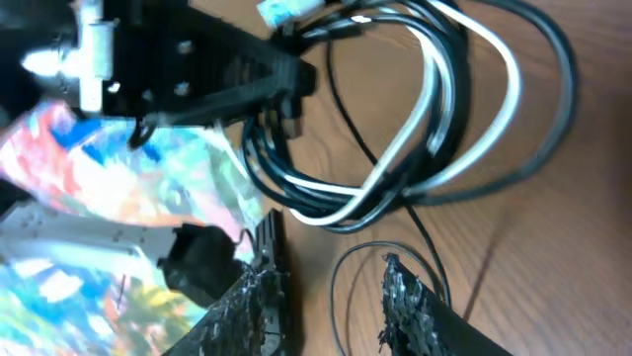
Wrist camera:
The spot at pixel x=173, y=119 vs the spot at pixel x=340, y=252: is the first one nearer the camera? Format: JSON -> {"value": true}
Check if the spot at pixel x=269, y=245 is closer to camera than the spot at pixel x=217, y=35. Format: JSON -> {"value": false}
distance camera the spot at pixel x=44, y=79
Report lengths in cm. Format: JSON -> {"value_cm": 20.2}
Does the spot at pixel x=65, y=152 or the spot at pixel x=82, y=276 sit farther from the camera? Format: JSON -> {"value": "spot at pixel x=82, y=276"}
